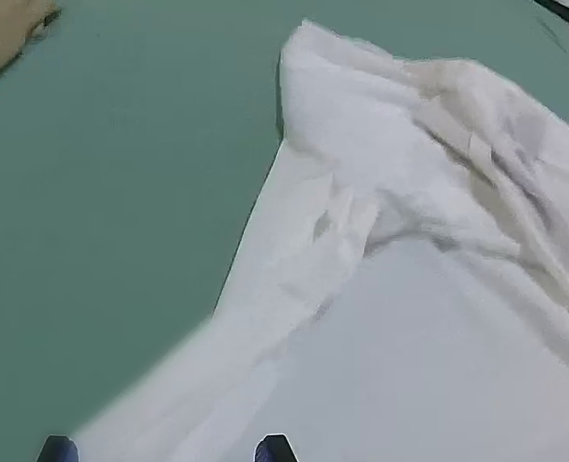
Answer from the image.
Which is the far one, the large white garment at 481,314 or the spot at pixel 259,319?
the large white garment at 481,314
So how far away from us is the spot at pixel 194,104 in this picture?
10.4 inches
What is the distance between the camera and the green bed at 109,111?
9.4 inches
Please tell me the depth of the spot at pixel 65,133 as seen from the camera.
8.5 inches
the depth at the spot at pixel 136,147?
8.9 inches
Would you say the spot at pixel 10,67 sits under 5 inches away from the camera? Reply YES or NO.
NO
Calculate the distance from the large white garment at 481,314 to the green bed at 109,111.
8.0 inches
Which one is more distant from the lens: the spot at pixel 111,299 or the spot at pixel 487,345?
the spot at pixel 487,345
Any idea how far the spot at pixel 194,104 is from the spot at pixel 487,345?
7.4 inches
